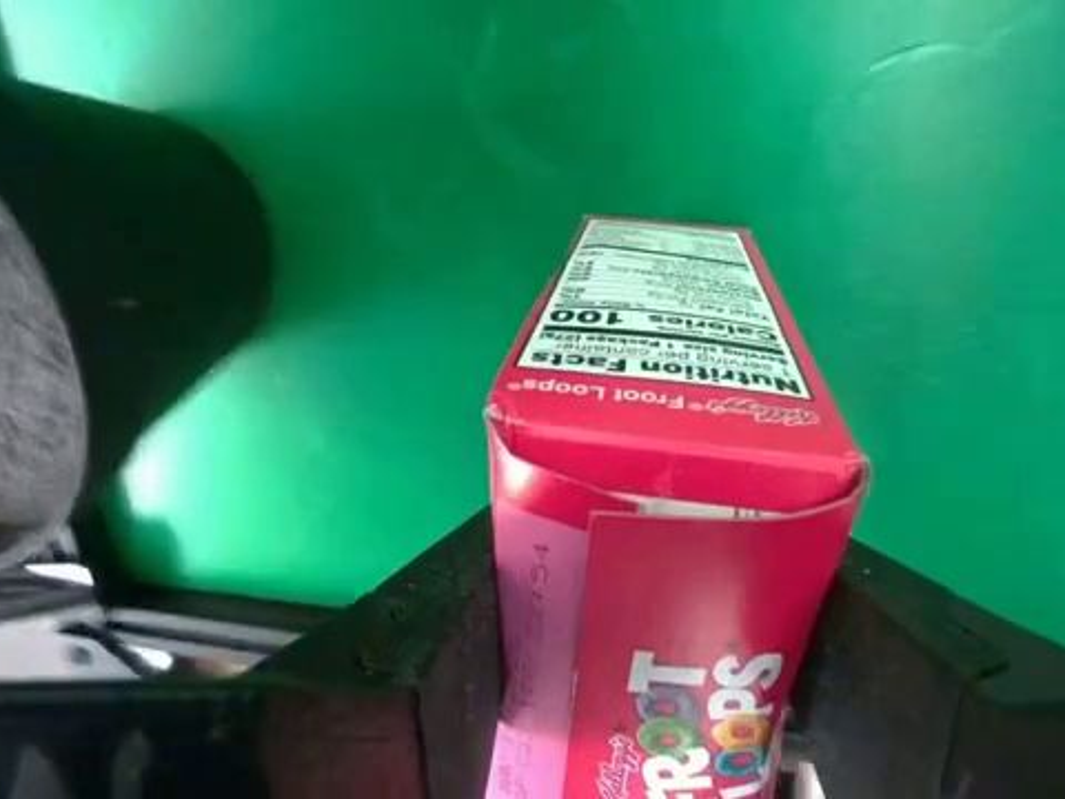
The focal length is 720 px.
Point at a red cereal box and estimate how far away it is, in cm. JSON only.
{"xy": [668, 422], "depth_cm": 7.4}
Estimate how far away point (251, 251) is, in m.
0.220
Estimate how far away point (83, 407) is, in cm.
15.4
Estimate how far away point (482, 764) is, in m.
0.082
